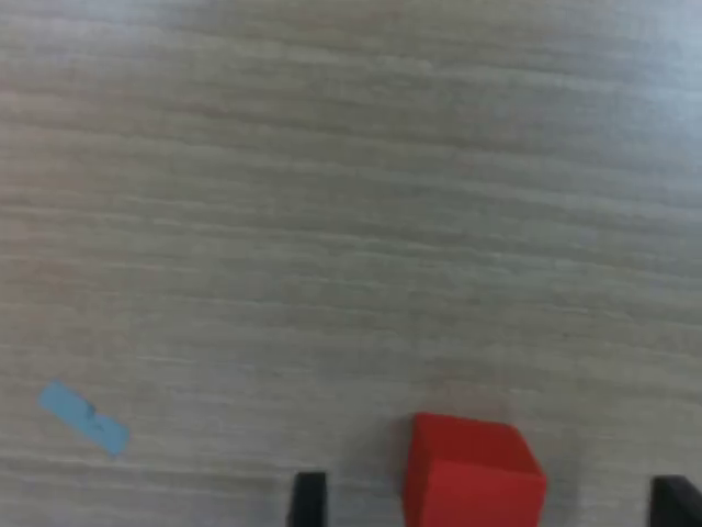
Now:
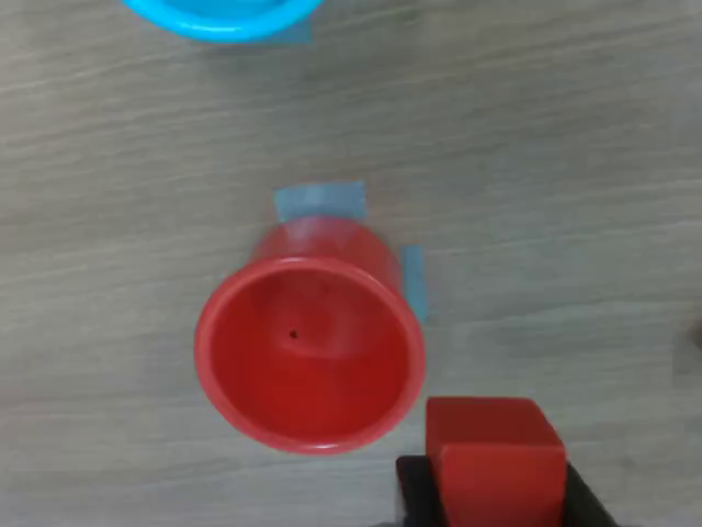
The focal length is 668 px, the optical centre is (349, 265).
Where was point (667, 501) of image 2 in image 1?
out of view
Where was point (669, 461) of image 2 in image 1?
out of view
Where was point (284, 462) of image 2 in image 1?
out of view
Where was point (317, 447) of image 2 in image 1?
out of view
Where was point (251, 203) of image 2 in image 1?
out of view
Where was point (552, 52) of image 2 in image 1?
out of view
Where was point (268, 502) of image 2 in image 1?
out of view
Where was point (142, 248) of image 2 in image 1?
out of view
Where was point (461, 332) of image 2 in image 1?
out of view
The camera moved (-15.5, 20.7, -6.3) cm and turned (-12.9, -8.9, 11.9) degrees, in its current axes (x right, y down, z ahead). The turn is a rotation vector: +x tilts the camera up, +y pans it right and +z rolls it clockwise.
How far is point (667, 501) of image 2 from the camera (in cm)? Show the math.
Same point in image 1: out of view, so can't triangulate
Estimated depth ≈ 38.6 cm
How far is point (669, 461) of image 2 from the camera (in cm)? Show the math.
Same point in image 1: out of view, so can't triangulate
Estimated depth ≈ 37.6 cm
